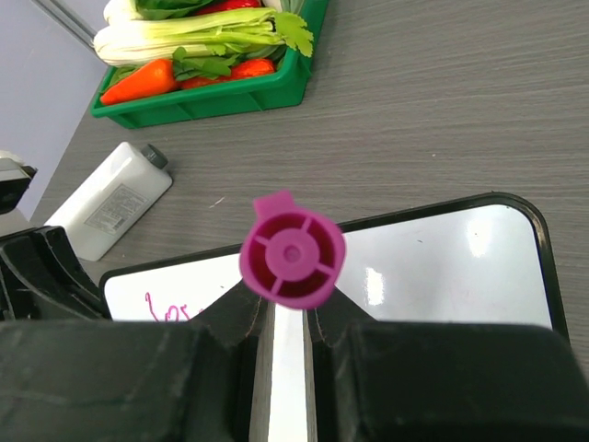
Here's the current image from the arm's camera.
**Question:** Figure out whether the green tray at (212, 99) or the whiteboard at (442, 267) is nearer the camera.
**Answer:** whiteboard

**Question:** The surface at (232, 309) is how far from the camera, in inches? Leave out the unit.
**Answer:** 3.5

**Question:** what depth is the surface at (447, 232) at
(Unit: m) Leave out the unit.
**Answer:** 0.173

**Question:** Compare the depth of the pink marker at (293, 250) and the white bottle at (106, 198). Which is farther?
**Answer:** white bottle

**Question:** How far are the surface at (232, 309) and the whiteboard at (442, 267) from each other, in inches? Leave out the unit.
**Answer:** 4.9

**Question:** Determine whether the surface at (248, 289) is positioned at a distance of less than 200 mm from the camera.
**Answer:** yes

